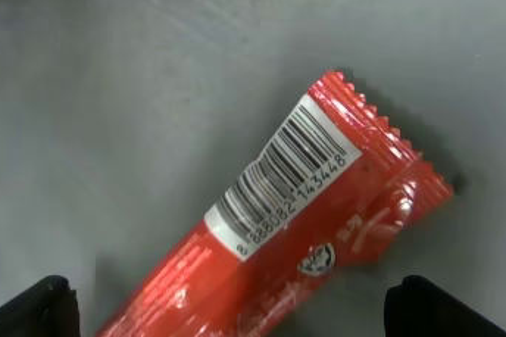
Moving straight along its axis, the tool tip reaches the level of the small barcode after ten millimetres.
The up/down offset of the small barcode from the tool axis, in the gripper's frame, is twenty-eight millimetres up.
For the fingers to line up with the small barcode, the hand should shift fourteen millimetres right.
